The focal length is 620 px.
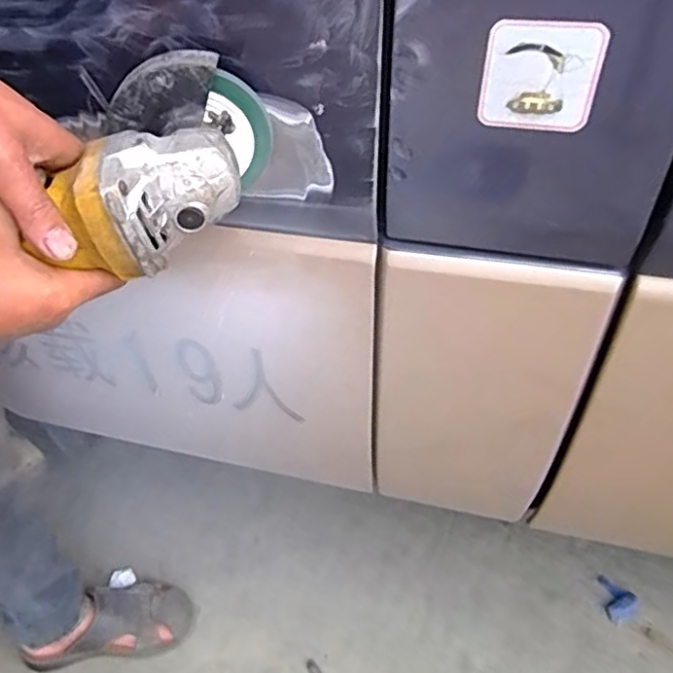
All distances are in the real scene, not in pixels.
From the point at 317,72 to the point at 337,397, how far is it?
31.4 centimetres

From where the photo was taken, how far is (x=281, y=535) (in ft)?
3.410

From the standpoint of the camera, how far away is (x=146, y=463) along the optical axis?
1148 millimetres

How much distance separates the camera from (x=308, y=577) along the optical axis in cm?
99.5

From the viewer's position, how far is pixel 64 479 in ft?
3.610

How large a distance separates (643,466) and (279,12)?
29.24 inches

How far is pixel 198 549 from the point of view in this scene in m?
1.045

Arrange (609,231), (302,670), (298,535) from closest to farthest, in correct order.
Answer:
(609,231) → (302,670) → (298,535)

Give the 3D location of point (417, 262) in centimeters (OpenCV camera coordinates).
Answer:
(5.9, -5.5, 45.7)

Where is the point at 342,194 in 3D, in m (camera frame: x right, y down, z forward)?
(0.004, -0.098, 0.423)

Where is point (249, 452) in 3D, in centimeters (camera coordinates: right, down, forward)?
(-10.3, 13.5, 72.6)

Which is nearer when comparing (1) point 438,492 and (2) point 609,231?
(2) point 609,231

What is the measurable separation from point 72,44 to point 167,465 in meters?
0.887

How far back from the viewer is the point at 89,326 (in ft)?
1.983

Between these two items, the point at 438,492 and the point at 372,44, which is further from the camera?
the point at 438,492

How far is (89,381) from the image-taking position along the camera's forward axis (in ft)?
2.241

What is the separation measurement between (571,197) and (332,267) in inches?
6.89

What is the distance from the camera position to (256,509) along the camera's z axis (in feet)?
3.532

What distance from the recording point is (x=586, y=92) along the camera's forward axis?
0.345 metres

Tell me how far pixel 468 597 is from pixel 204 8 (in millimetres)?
911

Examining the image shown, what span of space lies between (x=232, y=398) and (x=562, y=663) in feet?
2.112

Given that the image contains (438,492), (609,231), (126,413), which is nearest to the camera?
(609,231)

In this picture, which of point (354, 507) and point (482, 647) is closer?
point (482, 647)
